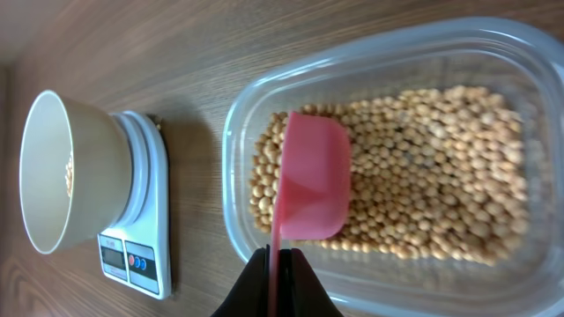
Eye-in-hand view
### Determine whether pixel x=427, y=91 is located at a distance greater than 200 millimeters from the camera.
no

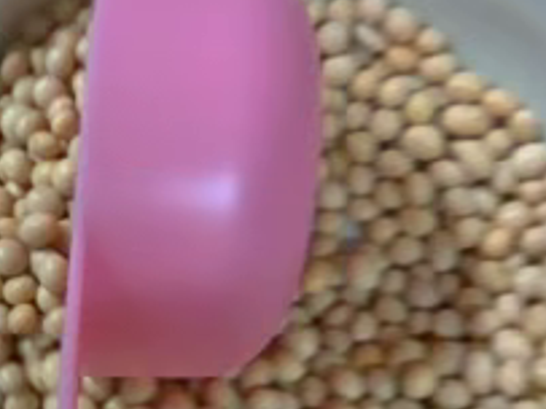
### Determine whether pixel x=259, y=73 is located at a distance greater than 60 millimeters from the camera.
yes

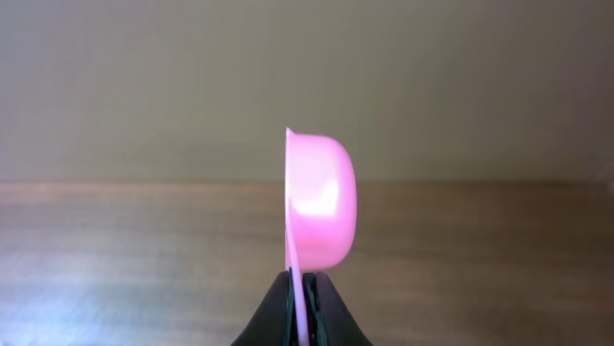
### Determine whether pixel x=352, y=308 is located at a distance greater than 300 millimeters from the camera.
yes

